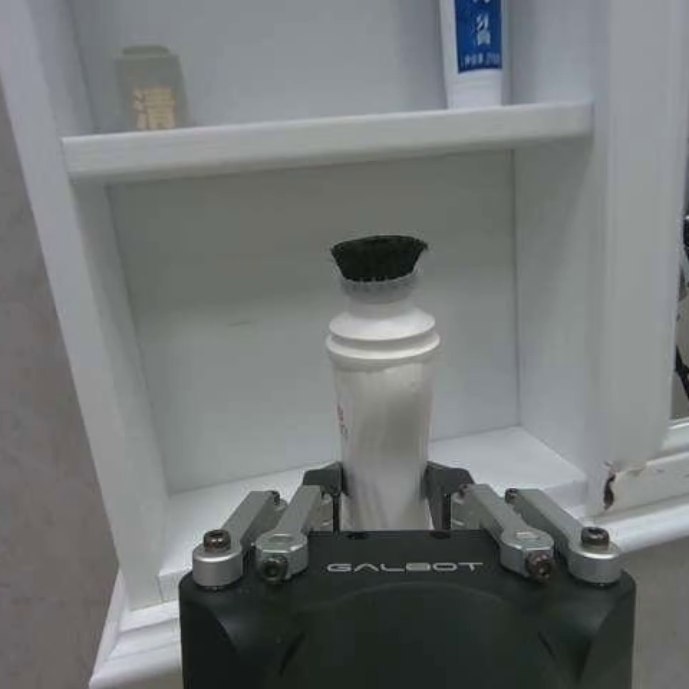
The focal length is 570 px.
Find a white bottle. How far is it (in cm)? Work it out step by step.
Position in the image: (471, 22)
Edges: (443, 54), (504, 52)
Apparent size = sqrt((504 - 443)^2 + (54 - 52)^2) = 61 px
True size: about 3.5 cm
Depth = focal length * true size / apparent size = 570 * 3.5 / 61 = 32.7 cm
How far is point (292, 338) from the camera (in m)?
0.39
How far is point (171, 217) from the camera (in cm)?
34.2
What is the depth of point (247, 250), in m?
0.36
